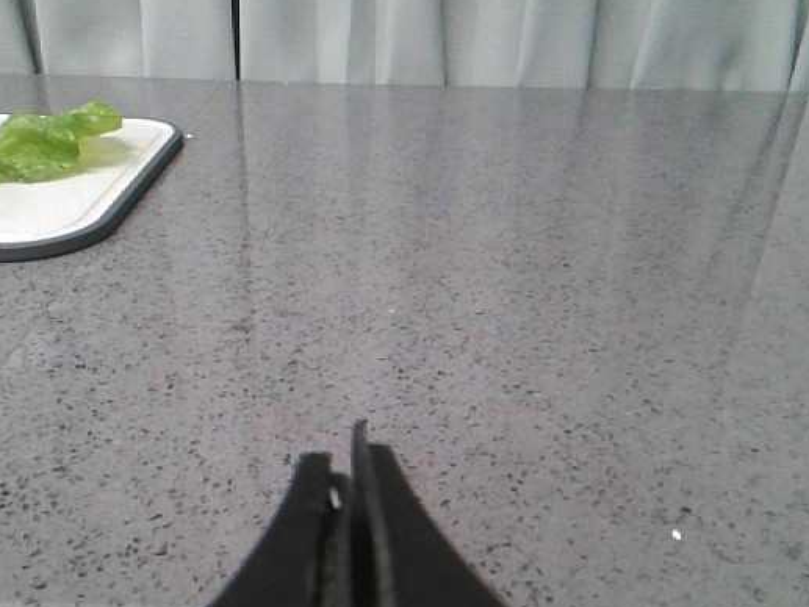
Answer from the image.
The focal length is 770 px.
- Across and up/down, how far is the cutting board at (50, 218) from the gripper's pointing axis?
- Left: 0.152 m, then down: 0.032 m
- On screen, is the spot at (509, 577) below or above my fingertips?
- Below
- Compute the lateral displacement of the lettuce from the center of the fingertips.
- Left: 0.184 m
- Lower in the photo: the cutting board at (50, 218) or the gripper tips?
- The gripper tips
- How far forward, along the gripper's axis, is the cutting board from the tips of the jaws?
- 0.293 m
